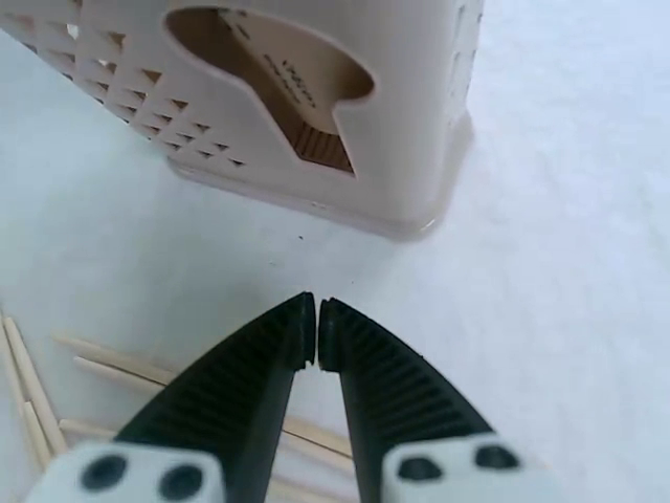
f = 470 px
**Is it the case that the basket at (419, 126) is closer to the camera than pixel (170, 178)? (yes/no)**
Yes

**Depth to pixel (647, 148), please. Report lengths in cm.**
19.7

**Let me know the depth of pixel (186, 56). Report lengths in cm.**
11.9

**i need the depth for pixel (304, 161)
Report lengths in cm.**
16.8

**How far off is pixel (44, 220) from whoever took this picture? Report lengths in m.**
0.260

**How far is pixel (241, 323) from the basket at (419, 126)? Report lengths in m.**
0.131

